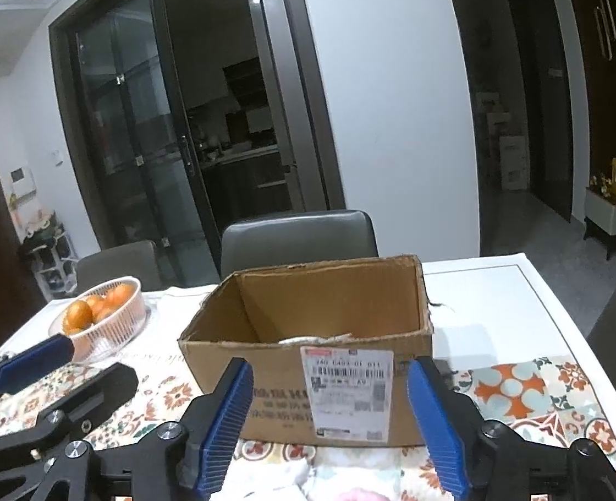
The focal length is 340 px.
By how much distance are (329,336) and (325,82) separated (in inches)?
45.53

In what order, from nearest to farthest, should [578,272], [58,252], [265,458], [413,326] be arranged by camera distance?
[265,458]
[413,326]
[578,272]
[58,252]

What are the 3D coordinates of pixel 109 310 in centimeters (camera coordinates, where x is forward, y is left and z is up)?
(61.7, 42.0, -11.8)

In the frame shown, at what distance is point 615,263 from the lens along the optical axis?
1525 millimetres

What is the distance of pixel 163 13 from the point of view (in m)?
1.314

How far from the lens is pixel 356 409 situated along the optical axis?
277 mm

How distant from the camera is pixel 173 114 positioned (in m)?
1.529

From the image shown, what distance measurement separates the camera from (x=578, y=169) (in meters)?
1.897

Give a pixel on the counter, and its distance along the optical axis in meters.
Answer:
(506, 292), 0.490 meters

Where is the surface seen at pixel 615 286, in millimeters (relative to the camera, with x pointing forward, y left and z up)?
(1352, -1769, -171)

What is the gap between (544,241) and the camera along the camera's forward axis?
201.8 cm

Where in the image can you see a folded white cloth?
[269, 495]

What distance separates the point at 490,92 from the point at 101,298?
3781 mm

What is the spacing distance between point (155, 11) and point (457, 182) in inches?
67.93

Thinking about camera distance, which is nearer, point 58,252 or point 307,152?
point 307,152

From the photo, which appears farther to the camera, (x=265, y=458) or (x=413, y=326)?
(x=413, y=326)

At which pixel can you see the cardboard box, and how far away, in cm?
(308, 329), 42.6 cm

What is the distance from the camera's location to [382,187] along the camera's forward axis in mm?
1405

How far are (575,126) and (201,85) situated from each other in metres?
3.613

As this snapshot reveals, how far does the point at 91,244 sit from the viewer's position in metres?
1.888
